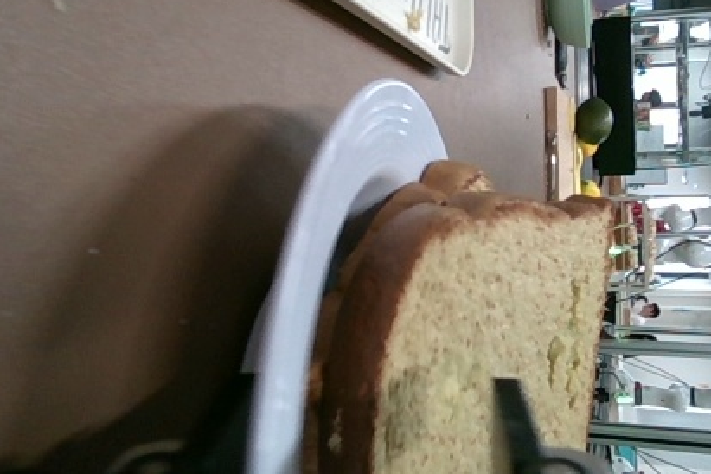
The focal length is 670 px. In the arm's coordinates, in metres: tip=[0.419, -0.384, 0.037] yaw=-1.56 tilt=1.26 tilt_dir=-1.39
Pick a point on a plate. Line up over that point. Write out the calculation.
Plate: at (294, 327)
Where the gripper would land: (376, 432)
Gap right in the image ~ -0.040 m
Gap up in the image ~ 0.030 m
Image right, in the arm's axes = (cos(yaw), sin(yaw)) = (cos(-1.56), sin(-1.56)) = (0.011, -1.000)
Image up, in the arm's axes = (-sin(yaw), cos(yaw)) = (1.000, 0.011)
Move = gap right * image right + gap up * image up = -0.040 * (0.011, -1.000) + 0.030 * (1.000, 0.011) = (0.030, 0.040) m
New position = tip + move = (0.419, -0.384) + (0.030, 0.040) = (0.449, -0.344) m
Length of the move = sqrt(0.030**2 + 0.040**2) = 0.050 m
Lined up already (within 0.02 m)? 0.050 >= 0.02, so no
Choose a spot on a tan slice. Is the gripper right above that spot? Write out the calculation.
Tan slice: at (464, 362)
Where the gripper would land: (376, 432)
Gap right in the image ~ 0.026 m
Gap up in the image ~ 0.012 m
Image right, in the arm's axes = (cos(yaw), sin(yaw)) = (cos(-1.56), sin(-1.56)) = (0.011, -1.000)
Image up, in the arm's axes = (-sin(yaw), cos(yaw)) = (1.000, 0.011)
Move = gap right * image right + gap up * image up = 0.026 * (0.011, -1.000) + 0.012 * (1.000, 0.011) = (0.012, -0.026) m
New position = tip + move = (0.419, -0.384) + (0.012, -0.026) = (0.431, -0.410) m
Length of the move = sqrt(0.012**2 + (-0.026)**2) = 0.029 m
Lined up (within 0.02 m)? 0.029 >= 0.02, so no
